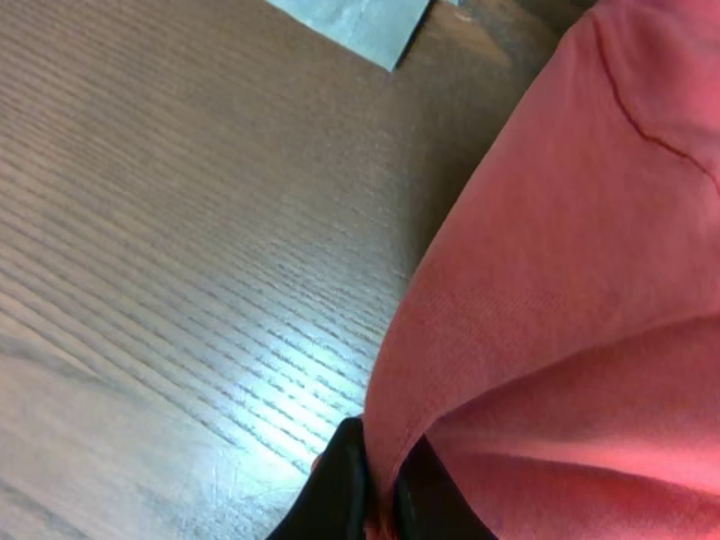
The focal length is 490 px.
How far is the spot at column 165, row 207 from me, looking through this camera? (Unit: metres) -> approx. 0.196 metres
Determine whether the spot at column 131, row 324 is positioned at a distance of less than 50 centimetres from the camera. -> yes
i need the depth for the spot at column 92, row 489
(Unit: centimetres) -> approx. 20.8 centimetres
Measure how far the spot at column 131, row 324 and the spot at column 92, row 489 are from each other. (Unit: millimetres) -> approx. 73 millimetres
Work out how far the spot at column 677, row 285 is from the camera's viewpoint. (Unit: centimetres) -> approx. 16.3 centimetres
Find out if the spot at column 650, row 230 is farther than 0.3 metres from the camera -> no
